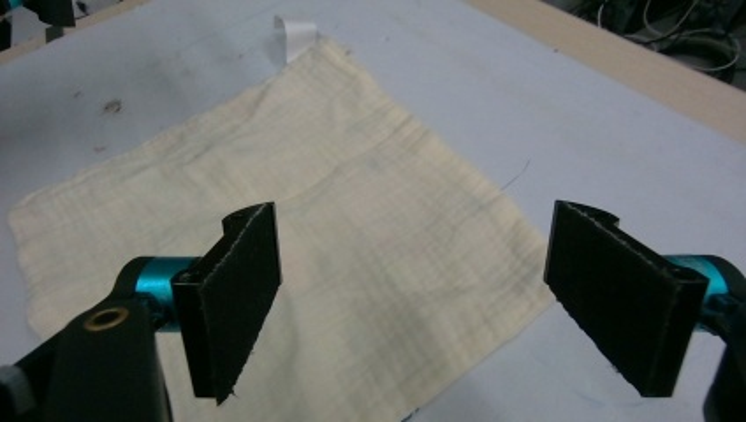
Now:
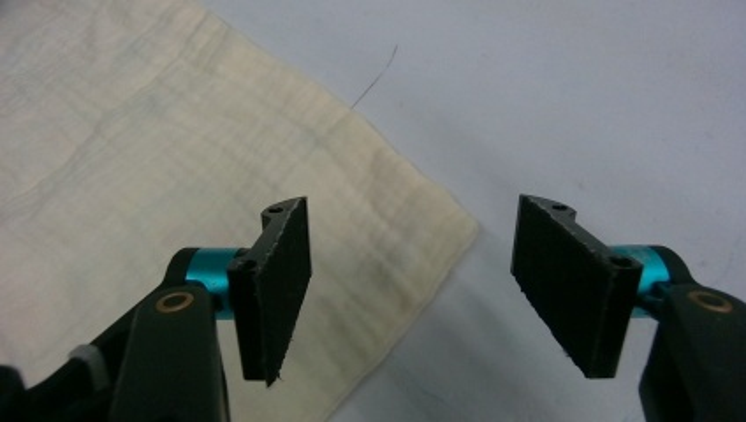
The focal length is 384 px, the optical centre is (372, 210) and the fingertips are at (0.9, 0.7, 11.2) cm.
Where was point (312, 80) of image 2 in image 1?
[477, 170]
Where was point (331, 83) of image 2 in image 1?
[487, 175]
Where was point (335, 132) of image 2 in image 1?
[492, 203]
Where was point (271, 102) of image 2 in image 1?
[451, 178]
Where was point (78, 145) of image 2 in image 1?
[321, 178]
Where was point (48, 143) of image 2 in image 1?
[304, 173]
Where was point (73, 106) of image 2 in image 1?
[320, 154]
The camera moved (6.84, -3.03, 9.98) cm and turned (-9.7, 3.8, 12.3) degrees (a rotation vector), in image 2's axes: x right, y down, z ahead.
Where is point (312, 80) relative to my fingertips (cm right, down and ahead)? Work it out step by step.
Same point in image 1: (477, 170)
Lens distortion: small
Without the rotation = (477, 170) rotated by (9.7, -3.8, -12.3) degrees = (435, 85)
Parallax in x = 435 − 312 = 123 px
Pixels from centre = 435 − 372 = 63 px
Depth = (focal length × move right − pixels from centre × move ahead) / parallax = (384 × 6.84 − 63 × 9.98) / 123 = (2626.56 − 628.74) / 123 = 1997.82 / 123 = 16.2 cm
Right of the camera = (x − centre x) × depth / focal length = (312 − 372) × 16.2 / 384 = -2.5 cm
Down from the camera = (y − centre y) × depth / focal length = (80 − 210) × 16.2 / 384 = -5.5 cm
Offset = (right, down, depth) − fingertips = (-2.5, -5.5, 16.2) − (0.9, 0.7, 11.2) = (-3.4, -6.2, 5.0) cm
Between the fingers? no
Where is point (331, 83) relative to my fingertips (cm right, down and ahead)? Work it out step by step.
Same point in image 1: (487, 175)
Lens distortion: small
Without the rotation = (487, 175) rotated by (9.7, -3.8, -12.3) degrees = (446, 88)
Parallax in x = 446 − 331 = 115 px
Pixels from centre = 446 − 372 = 74 px
Depth = (focal length × move right − pixels from centre × move ahead) / parallax = (384 × 6.84 − 74 × 9.98) / 115 = (2626.56 − 738.52) / 115 = 1888.04 / 115 = 16.4 cm
Right of the camera = (x − centre x) × depth / focal length = (331 − 372) × 16.4 / 384 = -1.8 cm
Down from the camera = (y − centre y) × depth / focal length = (83 − 210) × 16.4 / 384 = -5.4 cm
Offset = (right, down, depth) − fingertips = (-1.8, -5.4, 16.4) − (0.9, 0.7, 11.2) = (-2.7, -6.1, 5.2) cm
Between the fingers? no
